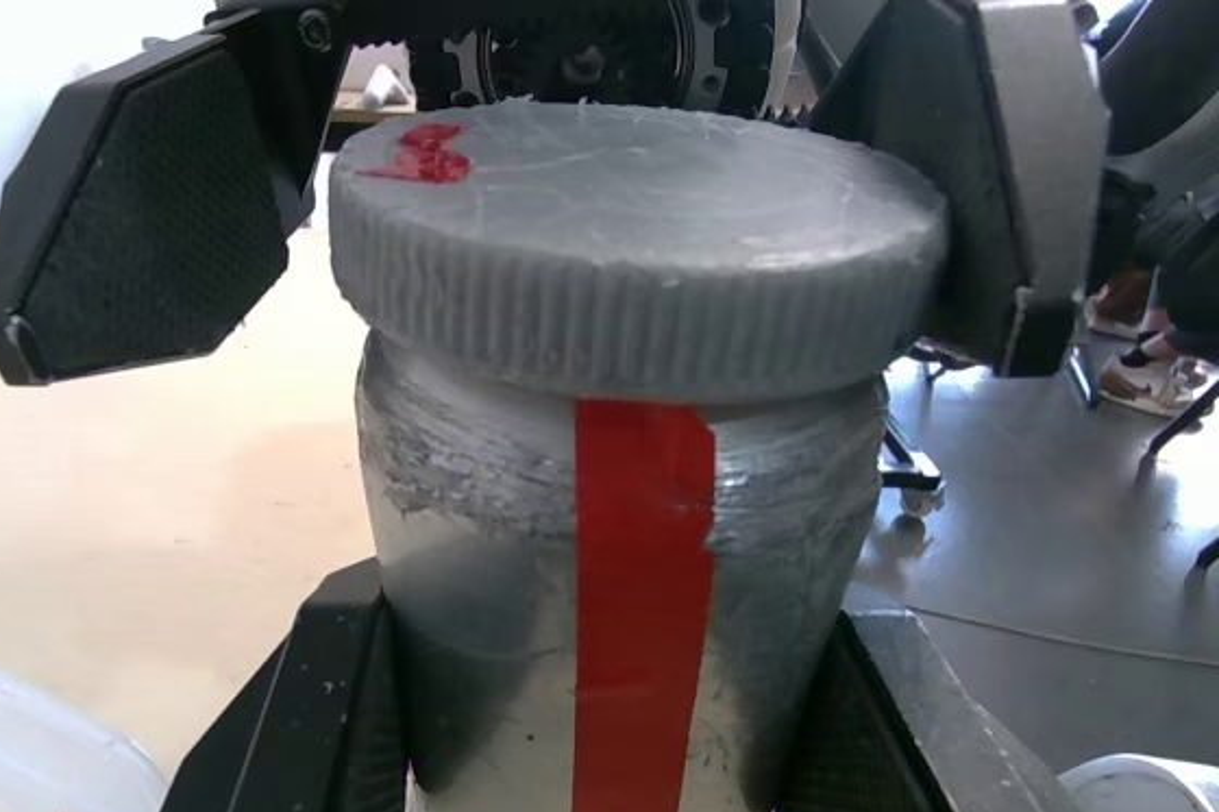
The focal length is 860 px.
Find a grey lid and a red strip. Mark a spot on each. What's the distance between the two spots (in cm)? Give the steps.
Grey lid: at (786, 229), depth ~ 5.7 cm
Red strip: at (645, 458), depth ~ 5.8 cm
Offset across the image ~ 1.8 cm
Depth offset = 5.8 - 5.7 = 0.1 cm
Total distance = sqrt(offset across the image**2 + depth offset**2) = sqrt(1.8**2 + 0.1**2) = 1.8 cm
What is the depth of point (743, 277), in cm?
5.2
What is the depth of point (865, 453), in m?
0.063
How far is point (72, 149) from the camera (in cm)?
6.9
